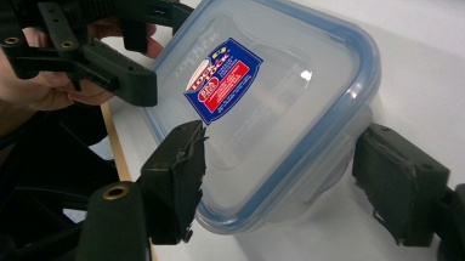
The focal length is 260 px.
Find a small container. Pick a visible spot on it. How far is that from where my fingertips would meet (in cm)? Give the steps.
Where the fingertips would meet: pixel (277, 140), depth ≈ 11.2 cm
Small container: pixel (267, 67), depth ≈ 10.8 cm
Forward = object depth − fingertip depth = 10.8 − 11.2 = -0.4 cm
Right of the fingertips ≈ -0.4 cm
Down from the fingertips ≈ -3.0 cm
Straight-line distance = √(forward² + right² + down²) = √((-0.4)² + (-0.4)² + (-3.0)²) = 3.1 cm
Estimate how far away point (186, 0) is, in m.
0.286
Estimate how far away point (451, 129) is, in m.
0.110
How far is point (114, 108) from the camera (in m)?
0.279
